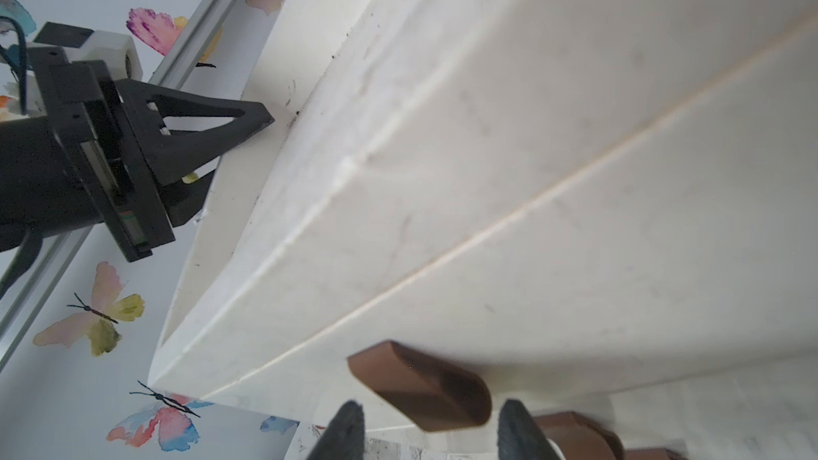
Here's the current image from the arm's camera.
Q: The top handle — real length? Give it in cm. Number only.
A: 4.0
